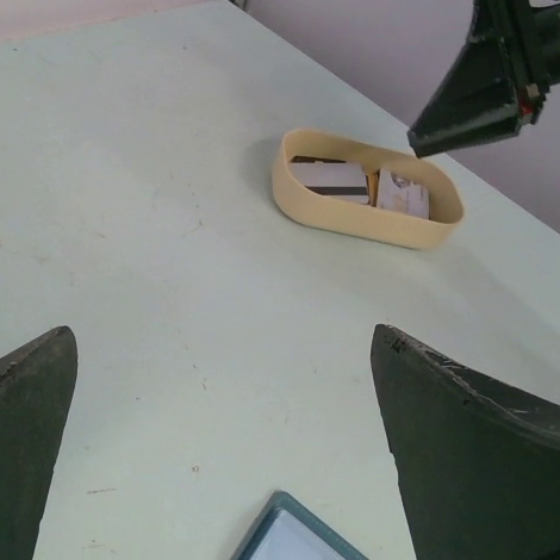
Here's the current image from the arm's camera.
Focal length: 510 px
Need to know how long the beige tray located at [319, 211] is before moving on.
close to 19.6 centimetres

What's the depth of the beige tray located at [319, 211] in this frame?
Roughly 45.9 centimetres from the viewpoint.

